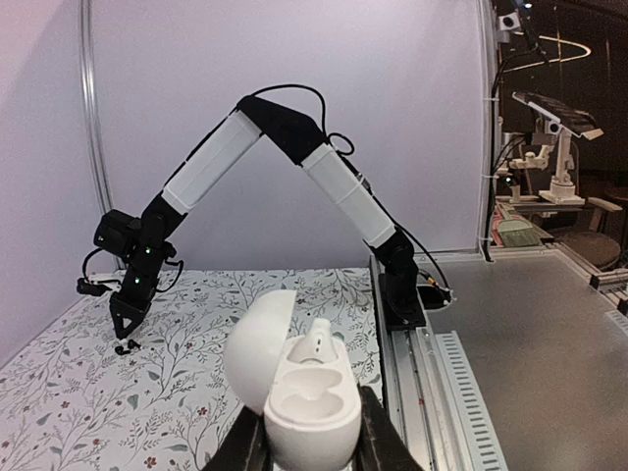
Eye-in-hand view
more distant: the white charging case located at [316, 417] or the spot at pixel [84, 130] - The spot at pixel [84, 130]
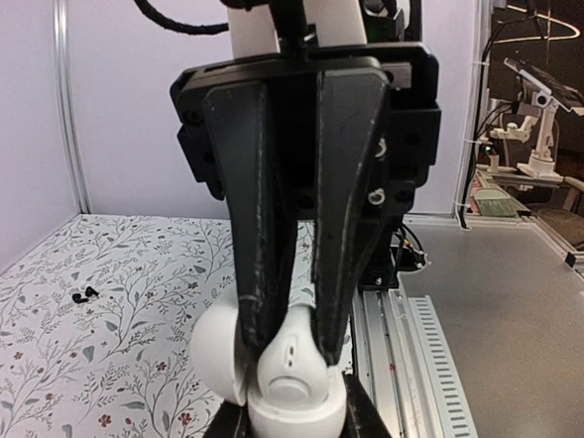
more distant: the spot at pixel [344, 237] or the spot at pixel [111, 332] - The spot at pixel [111, 332]
